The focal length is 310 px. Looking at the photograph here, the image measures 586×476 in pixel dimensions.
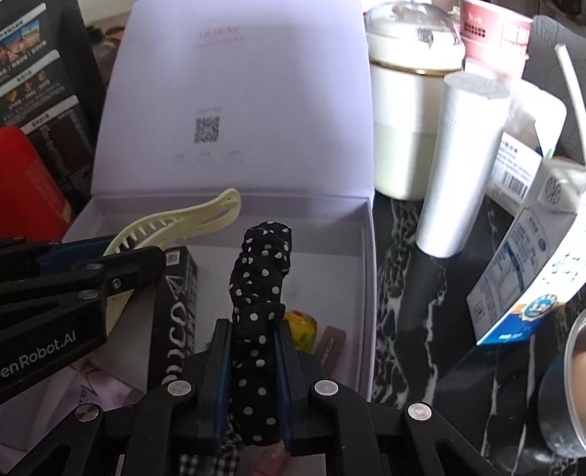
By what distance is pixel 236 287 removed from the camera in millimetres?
122

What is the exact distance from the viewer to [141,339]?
0.181 metres

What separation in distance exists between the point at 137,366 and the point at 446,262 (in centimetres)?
23.5

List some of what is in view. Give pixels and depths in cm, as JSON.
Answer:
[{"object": "black polka-dot scrunchie", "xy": [259, 276], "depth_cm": 12.4}, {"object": "yellow candy", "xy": [301, 326], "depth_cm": 16.3}, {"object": "black carton", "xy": [179, 306], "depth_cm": 17.8}, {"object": "checked scrunchie", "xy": [219, 465], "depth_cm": 11.7}]

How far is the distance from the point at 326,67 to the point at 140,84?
0.152 metres

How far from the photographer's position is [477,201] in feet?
0.593

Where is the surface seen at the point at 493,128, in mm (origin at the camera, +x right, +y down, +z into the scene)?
(116, -62, 139)

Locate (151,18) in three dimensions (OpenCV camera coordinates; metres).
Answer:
(-0.125, -0.213, 0.214)

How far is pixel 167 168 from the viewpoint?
0.204 meters

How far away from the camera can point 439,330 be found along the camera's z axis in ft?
0.595

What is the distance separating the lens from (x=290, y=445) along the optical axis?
6.2 cm

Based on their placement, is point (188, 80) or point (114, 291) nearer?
point (114, 291)

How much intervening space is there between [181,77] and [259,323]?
0.646ft

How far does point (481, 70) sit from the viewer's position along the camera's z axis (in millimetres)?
227

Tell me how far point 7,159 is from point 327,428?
23.4 centimetres

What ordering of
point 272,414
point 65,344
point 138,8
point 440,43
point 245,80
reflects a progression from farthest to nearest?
point 138,8, point 245,80, point 440,43, point 272,414, point 65,344

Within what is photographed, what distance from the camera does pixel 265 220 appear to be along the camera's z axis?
0.209m
